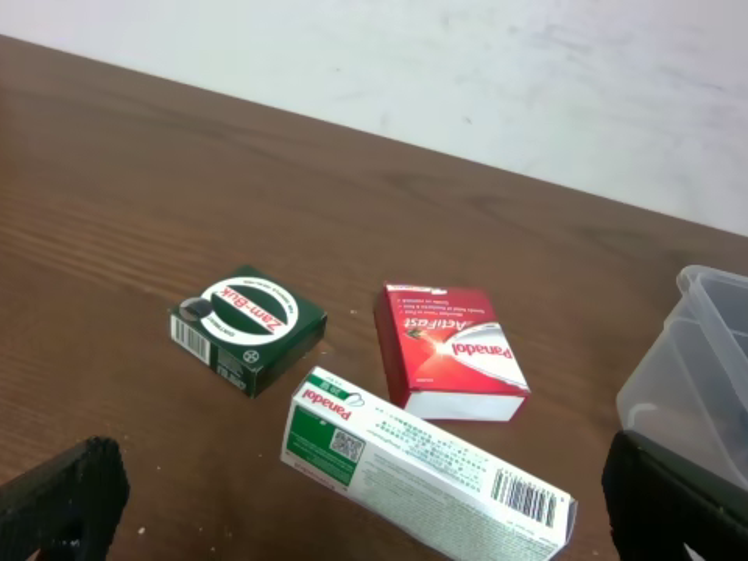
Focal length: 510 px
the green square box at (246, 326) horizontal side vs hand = left
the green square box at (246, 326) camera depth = 279mm
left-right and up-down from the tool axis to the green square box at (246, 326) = 58mm left, 73mm down
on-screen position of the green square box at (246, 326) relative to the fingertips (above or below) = above
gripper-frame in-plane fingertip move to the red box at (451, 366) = 54mm right, 94mm down
